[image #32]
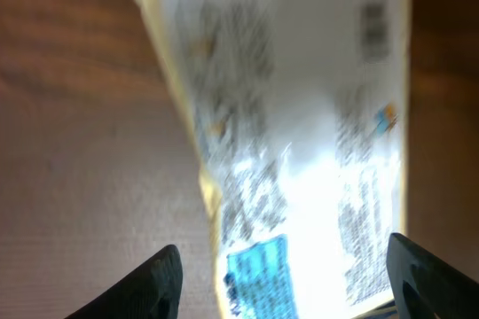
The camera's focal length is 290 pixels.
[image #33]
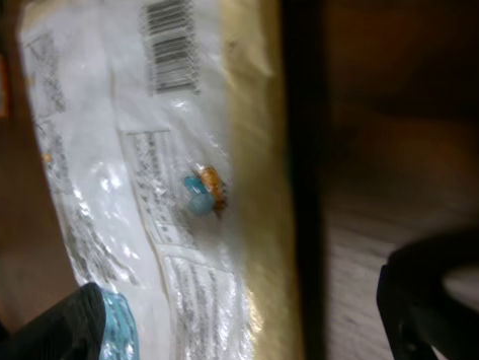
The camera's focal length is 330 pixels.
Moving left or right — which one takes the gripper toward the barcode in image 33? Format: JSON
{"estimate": "left"}
